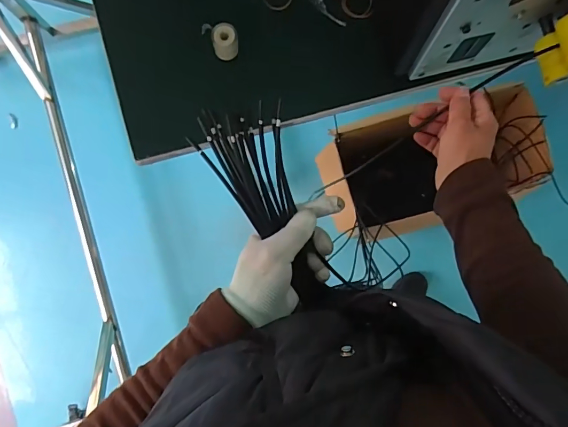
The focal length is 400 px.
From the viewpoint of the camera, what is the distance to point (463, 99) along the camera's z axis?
0.423m

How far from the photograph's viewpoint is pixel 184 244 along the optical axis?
4.163 ft

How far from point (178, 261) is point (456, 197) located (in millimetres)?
998

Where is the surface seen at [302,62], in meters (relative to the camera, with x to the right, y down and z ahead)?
(0.033, -0.247, 0.686)

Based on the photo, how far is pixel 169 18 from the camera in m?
0.619

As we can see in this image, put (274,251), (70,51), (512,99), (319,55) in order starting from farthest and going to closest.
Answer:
(70,51)
(512,99)
(319,55)
(274,251)

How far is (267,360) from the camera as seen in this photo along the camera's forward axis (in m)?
0.233

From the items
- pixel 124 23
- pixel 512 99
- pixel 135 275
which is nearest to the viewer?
pixel 124 23

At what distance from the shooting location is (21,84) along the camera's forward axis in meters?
1.425

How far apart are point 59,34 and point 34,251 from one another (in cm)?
70.1

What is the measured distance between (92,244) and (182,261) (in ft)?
0.834

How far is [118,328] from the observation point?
109.3 cm

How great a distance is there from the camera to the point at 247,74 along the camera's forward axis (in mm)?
679

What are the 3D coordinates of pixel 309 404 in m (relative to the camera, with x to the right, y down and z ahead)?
(0.010, 0.070, 0.141)

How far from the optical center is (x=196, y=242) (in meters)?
1.280

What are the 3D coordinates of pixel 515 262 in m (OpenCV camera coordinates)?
(0.211, 0.046, 0.351)

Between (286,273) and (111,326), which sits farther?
(111,326)

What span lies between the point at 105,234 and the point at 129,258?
0.306 ft

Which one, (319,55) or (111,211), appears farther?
(111,211)

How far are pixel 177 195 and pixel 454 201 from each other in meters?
1.035

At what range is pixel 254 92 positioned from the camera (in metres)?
0.693

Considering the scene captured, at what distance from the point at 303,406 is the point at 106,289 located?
3.633 ft

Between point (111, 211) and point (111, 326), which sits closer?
point (111, 326)
